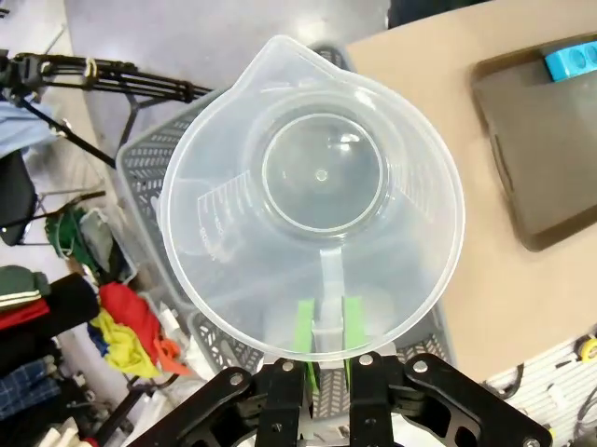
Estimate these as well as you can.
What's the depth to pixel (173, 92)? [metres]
Relative to the camera, pixel (173, 92) sits at a depth of 1.08 meters.
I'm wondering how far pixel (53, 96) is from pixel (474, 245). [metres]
distance from pixel (474, 245) to pixel (53, 96) is roughly 2.10 meters
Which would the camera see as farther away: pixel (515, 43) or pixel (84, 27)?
Between pixel (84, 27) and pixel (515, 43), the one that lies farther from the camera is pixel (84, 27).
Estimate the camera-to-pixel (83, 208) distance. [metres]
From the lens, pixel (83, 208) is about 1.47 meters away.
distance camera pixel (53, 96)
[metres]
Measured from the camera, pixel (53, 96) is 1.46 meters away.
